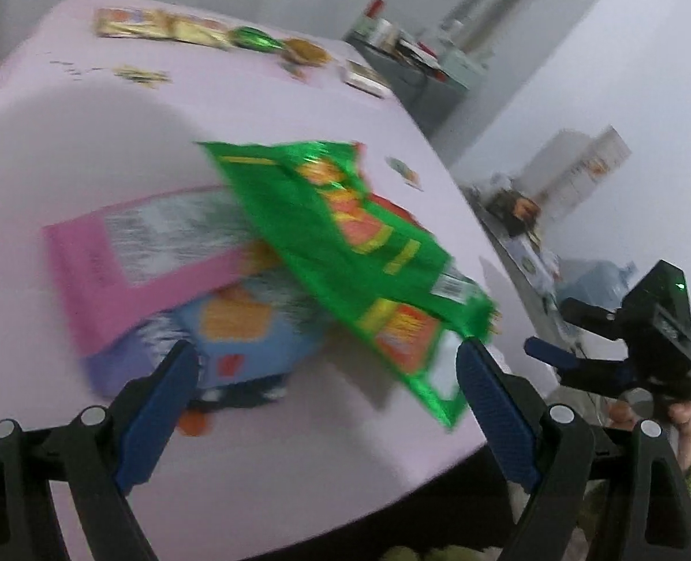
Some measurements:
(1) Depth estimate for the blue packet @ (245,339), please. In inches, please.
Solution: 7.7
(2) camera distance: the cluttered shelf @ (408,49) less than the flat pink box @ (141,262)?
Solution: nope
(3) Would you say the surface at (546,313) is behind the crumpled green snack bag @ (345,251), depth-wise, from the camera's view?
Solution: yep
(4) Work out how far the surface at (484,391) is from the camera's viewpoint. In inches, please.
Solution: 3.7
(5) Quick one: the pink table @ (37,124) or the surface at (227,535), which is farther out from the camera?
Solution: pink table @ (37,124)
